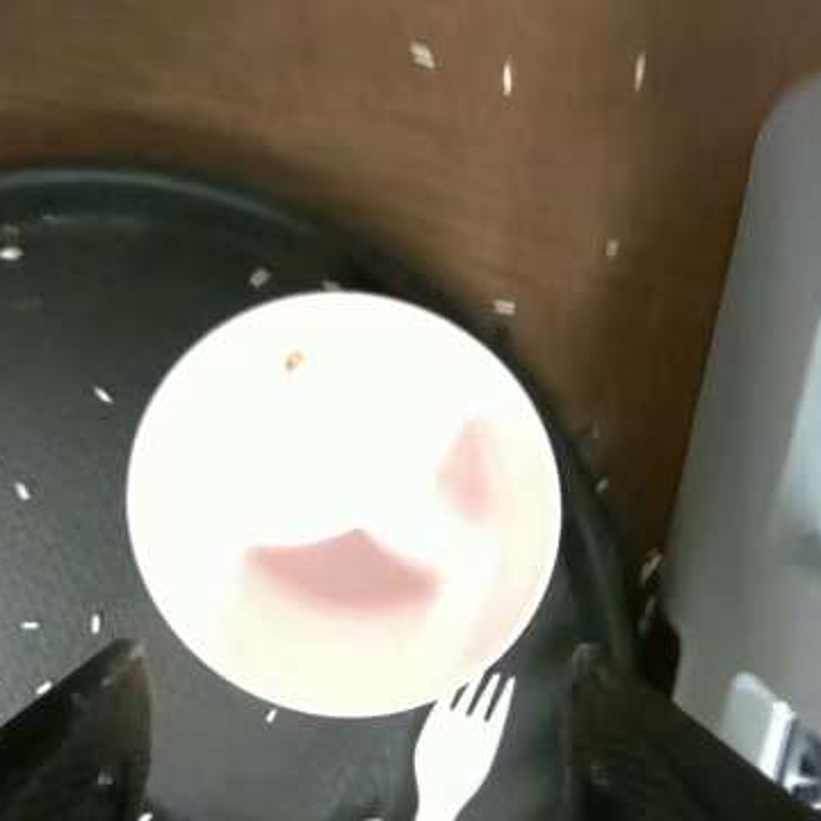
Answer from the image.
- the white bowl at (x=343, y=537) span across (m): 0.123
